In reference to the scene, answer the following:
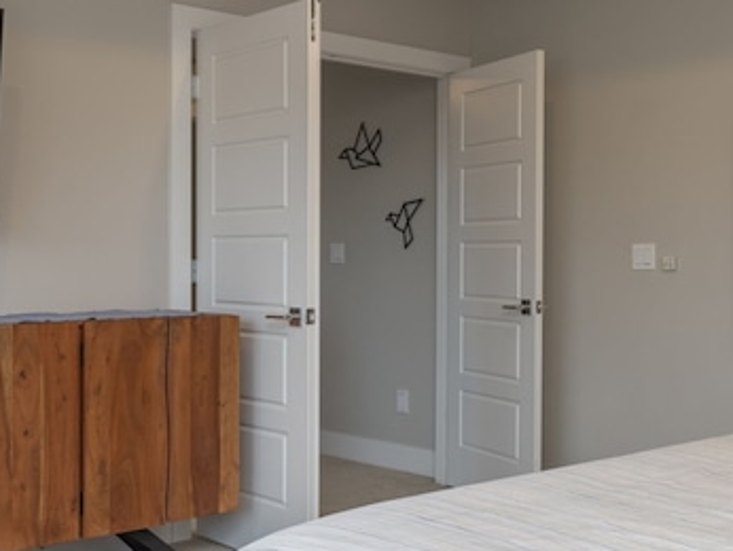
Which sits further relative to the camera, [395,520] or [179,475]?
[179,475]

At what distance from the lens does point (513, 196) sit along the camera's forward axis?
4637 mm

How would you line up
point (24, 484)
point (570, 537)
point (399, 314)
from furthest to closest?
point (399, 314)
point (24, 484)
point (570, 537)

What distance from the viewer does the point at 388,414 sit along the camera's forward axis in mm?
5647

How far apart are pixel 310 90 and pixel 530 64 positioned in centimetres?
123

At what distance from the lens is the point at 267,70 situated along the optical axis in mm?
3856

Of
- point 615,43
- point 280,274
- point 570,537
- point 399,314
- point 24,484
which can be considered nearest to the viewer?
point 570,537

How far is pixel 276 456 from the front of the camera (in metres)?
3.86

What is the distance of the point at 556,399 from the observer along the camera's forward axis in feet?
15.9

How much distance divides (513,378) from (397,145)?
1.51 metres

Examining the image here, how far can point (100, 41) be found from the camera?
3.94 meters

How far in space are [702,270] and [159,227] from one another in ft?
7.09

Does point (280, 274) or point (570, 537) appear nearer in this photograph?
point (570, 537)

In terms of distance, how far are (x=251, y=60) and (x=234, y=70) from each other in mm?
114

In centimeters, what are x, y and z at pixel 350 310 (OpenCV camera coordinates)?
(-9, 19, 587)

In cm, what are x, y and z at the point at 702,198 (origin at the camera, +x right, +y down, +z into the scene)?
(136, -31, 429)

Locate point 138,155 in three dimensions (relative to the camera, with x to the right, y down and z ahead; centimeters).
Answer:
(-85, -45, 404)

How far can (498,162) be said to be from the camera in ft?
15.5

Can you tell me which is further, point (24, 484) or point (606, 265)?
point (606, 265)

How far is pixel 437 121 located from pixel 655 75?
1.15 m

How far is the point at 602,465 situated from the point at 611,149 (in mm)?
2913

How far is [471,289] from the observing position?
4.93 m

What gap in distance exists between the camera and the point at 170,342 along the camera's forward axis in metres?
3.52
